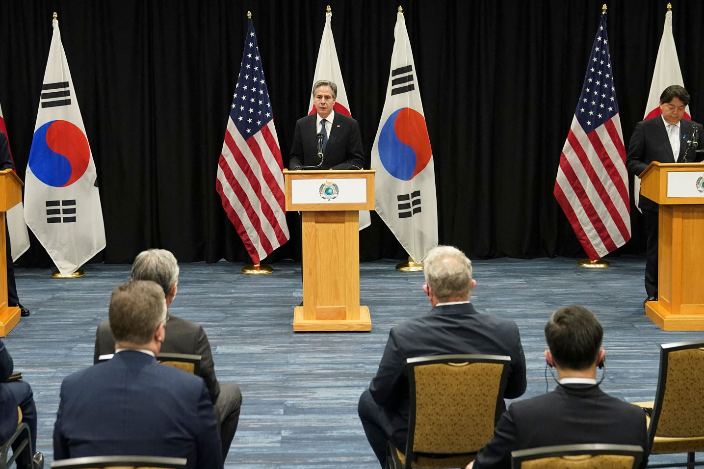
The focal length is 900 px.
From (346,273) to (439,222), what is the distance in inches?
127

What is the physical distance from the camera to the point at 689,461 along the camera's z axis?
3.55 meters

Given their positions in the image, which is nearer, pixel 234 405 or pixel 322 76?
pixel 234 405

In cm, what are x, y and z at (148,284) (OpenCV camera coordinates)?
(-60, 15, 263)

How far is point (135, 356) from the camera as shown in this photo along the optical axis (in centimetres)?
247

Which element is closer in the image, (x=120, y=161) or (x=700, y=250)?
(x=700, y=250)

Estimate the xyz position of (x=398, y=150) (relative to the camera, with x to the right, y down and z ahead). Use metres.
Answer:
(0.44, -0.80, 8.57)

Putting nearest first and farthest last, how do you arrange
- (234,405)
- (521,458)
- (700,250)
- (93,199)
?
1. (521,458)
2. (234,405)
3. (700,250)
4. (93,199)

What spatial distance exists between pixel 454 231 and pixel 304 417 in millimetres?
4892

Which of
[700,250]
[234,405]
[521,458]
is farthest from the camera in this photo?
[700,250]

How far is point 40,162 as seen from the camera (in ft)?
27.0

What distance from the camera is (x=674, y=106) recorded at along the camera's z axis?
254 inches

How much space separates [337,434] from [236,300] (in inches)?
123

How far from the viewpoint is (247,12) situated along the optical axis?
8645 millimetres

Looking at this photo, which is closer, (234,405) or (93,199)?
(234,405)

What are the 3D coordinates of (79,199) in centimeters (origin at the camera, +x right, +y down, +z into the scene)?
(-255, -32, 835)

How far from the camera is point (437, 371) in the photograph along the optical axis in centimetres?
297

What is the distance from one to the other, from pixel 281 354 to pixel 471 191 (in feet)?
13.1

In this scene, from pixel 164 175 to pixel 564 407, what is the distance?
23.2ft

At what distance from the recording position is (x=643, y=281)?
791 cm

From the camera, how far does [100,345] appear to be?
3.10 m

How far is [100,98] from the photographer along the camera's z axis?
29.1 ft

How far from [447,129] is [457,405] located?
6312 mm
